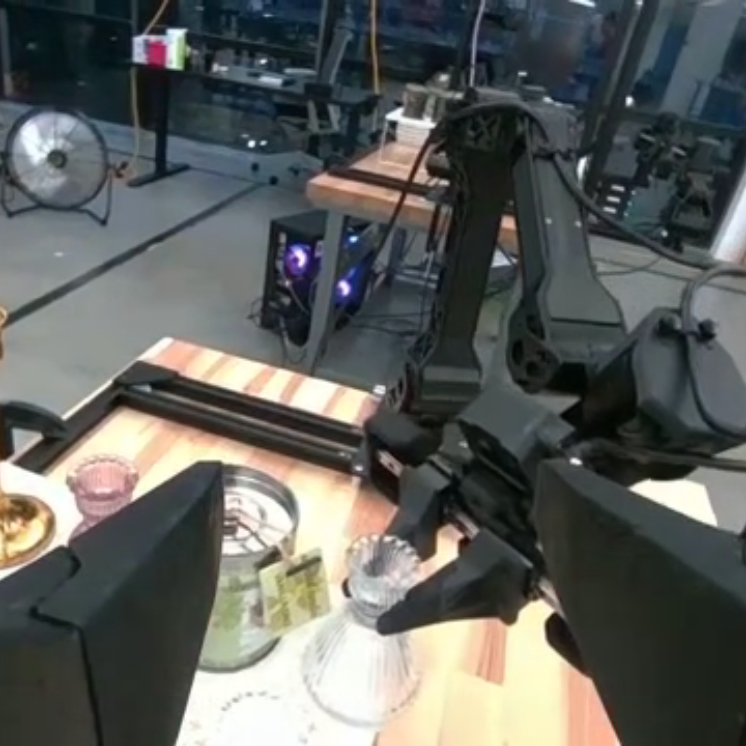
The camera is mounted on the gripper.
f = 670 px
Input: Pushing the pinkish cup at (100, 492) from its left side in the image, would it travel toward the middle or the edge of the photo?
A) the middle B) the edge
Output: A) the middle
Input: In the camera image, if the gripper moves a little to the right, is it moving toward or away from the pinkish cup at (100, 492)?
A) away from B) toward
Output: A) away from
